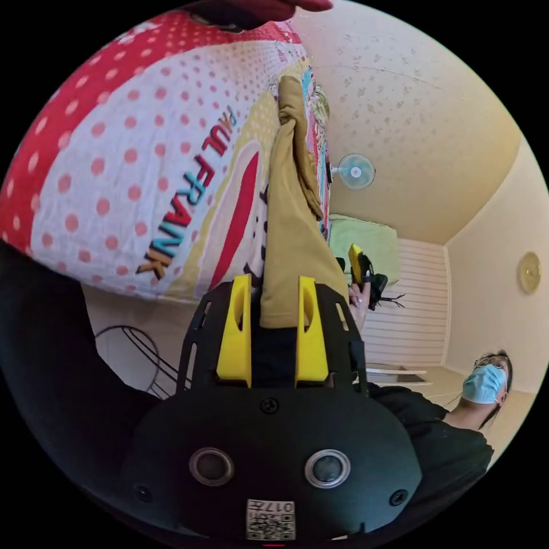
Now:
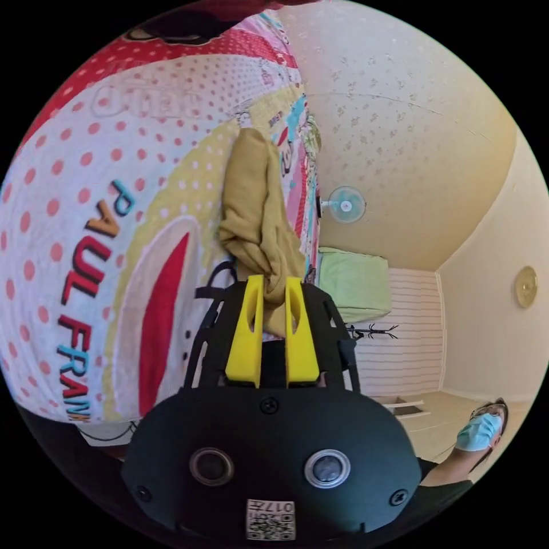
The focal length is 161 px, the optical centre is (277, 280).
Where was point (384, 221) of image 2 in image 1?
[393, 189]
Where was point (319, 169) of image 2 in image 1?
[328, 136]
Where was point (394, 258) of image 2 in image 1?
[403, 228]
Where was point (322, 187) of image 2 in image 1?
[332, 153]
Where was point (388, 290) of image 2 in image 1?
[396, 259]
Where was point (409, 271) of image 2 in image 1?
[417, 243]
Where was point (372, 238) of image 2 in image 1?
[381, 207]
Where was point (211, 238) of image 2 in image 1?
[265, 160]
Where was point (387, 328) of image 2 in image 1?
[394, 296]
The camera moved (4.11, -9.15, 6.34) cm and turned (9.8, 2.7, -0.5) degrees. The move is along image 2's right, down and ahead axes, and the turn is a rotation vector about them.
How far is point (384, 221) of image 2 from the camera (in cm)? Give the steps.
Match in image 1: (393, 189)
Lens distortion: too large to triangulate
Depth ≈ 161.9 cm
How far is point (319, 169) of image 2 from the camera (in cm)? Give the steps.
Match in image 1: (328, 136)
Lens distortion: too large to triangulate
Depth ≈ 127.3 cm
